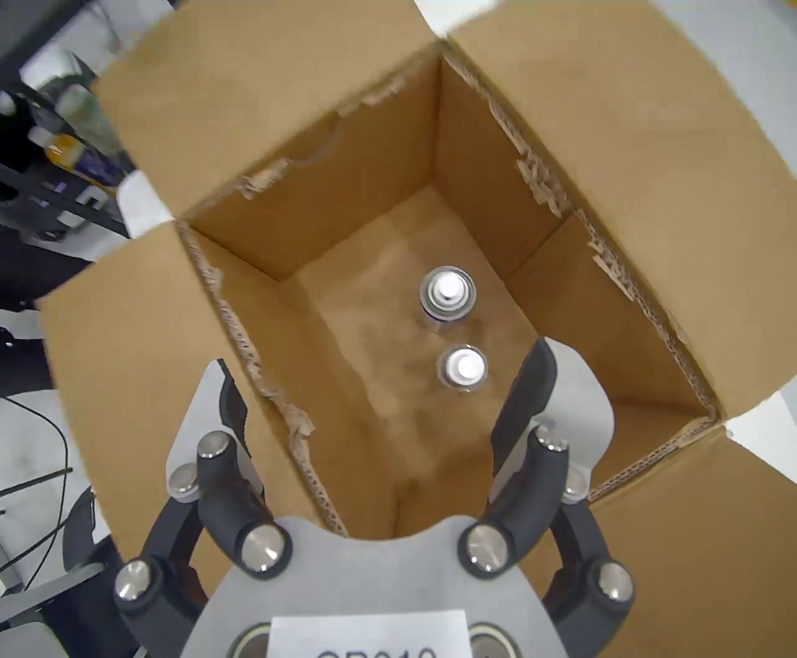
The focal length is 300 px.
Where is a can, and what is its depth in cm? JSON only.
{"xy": [446, 288], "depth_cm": 23.1}
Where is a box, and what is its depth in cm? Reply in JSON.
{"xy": [327, 154], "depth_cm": 23.2}
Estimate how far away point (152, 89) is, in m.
0.211
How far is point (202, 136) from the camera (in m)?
0.215
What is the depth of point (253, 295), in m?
0.272
